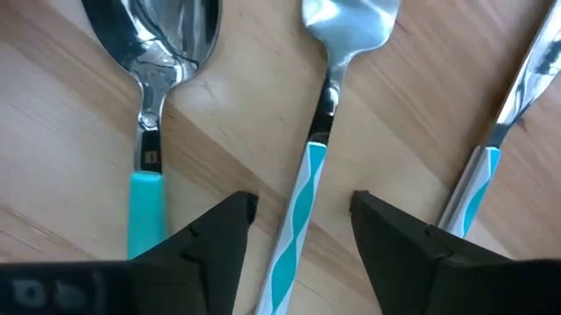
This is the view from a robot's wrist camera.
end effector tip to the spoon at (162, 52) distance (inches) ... 3
